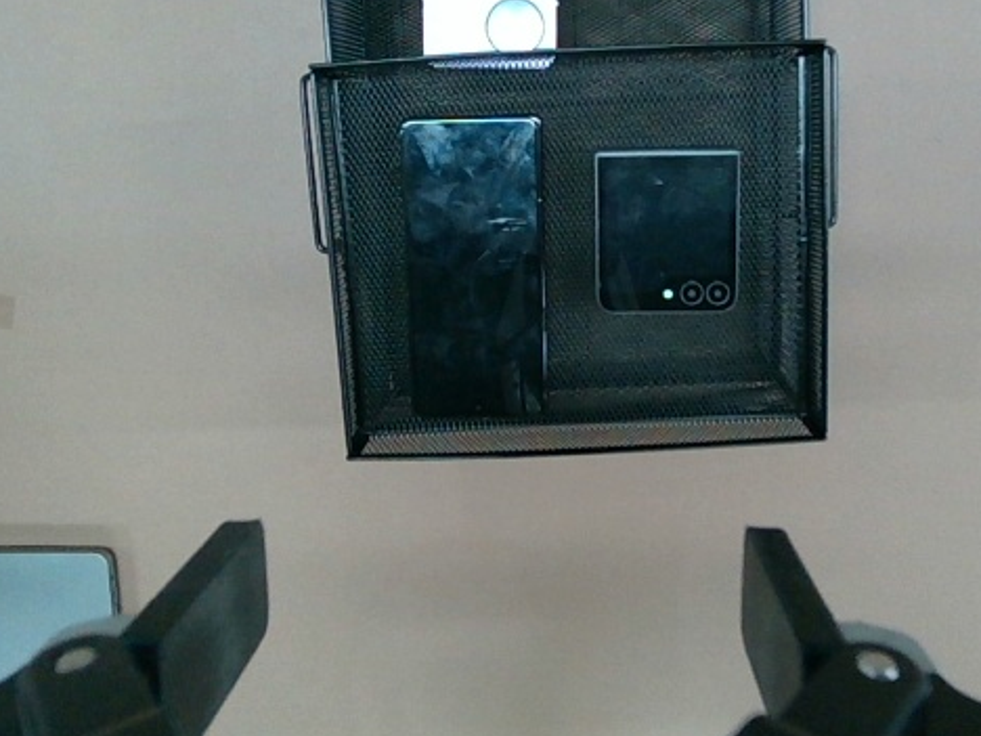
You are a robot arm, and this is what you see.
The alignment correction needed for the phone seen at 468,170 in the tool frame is 0.036 meters to the left and 0.070 meters up.
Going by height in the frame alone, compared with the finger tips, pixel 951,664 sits lower.
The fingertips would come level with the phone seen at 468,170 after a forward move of 0.264 meters.
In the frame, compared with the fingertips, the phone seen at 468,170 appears higher.
